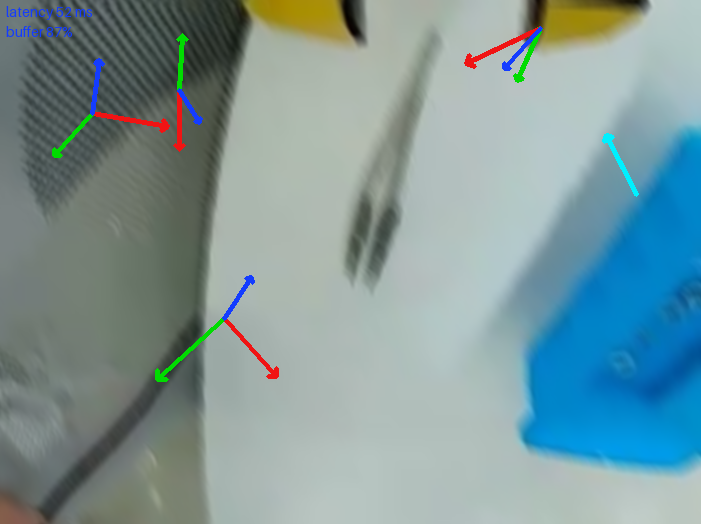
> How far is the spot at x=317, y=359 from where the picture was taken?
about 10.9 in
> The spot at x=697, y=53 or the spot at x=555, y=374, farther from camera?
the spot at x=555, y=374
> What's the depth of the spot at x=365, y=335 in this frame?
about 10.1 in
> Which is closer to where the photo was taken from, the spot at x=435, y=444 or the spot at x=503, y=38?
the spot at x=503, y=38
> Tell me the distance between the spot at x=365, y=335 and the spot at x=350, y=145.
about 4.4 in
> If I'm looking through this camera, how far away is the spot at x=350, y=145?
about 7.6 in
